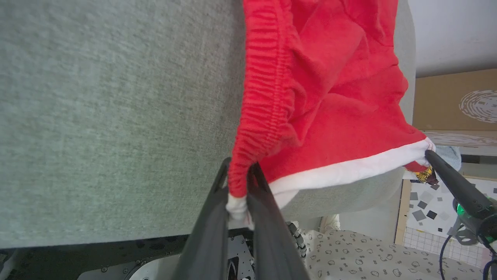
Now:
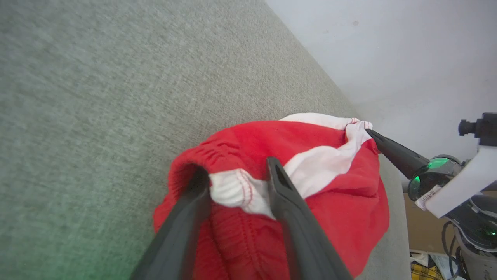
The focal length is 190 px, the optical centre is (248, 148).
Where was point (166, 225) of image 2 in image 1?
on the gripper
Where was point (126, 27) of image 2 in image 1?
out of view
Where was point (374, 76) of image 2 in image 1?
out of view
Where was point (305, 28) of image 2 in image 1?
out of view
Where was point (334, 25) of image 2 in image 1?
out of view
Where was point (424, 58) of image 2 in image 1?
out of view
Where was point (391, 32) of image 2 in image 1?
out of view
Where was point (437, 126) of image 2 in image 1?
out of view
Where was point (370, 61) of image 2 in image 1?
out of view
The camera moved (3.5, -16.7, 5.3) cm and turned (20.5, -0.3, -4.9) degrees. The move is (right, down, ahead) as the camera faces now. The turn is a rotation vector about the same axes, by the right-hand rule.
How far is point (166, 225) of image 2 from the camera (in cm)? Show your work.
Match in image 1: it moves with the camera, so can't triangulate
Estimated depth: about 6.7 cm
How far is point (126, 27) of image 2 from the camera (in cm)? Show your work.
Match in image 1: out of view, so can't triangulate
Estimated depth: about 10.0 cm
